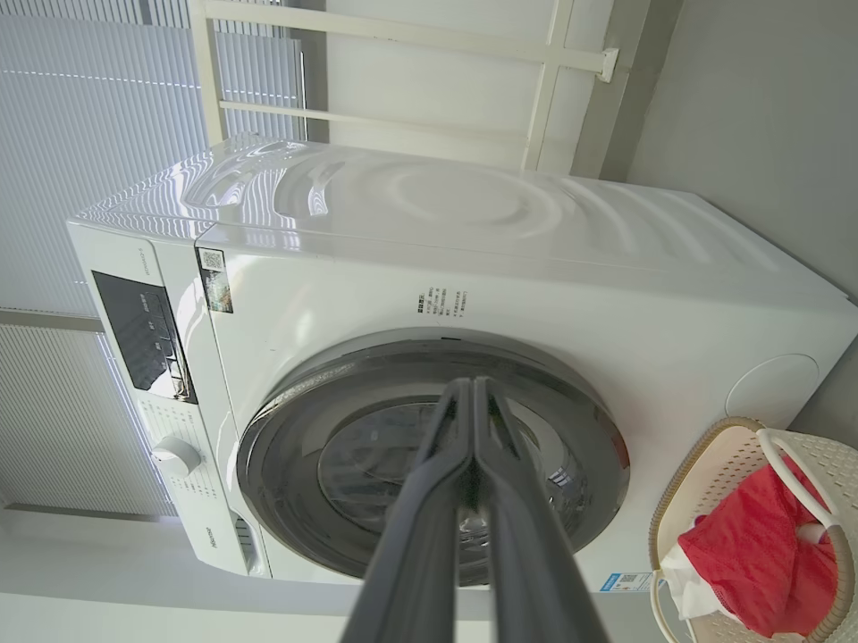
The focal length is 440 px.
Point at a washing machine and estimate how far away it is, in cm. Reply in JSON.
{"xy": [322, 278], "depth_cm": 41.1}
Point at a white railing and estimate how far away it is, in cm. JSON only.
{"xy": [549, 52], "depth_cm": 108.3}
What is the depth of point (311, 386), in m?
0.441
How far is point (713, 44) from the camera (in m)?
0.806
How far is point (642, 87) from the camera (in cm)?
101.0
